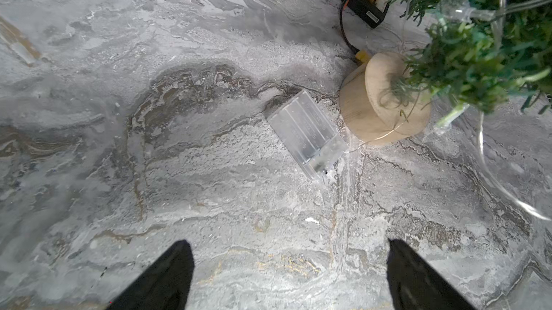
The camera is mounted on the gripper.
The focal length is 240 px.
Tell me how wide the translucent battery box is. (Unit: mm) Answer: Just about 54 mm.
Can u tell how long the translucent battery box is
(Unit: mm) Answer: My estimate is 76 mm.
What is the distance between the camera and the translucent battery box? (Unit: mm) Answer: It's roughly 245 mm from the lens.
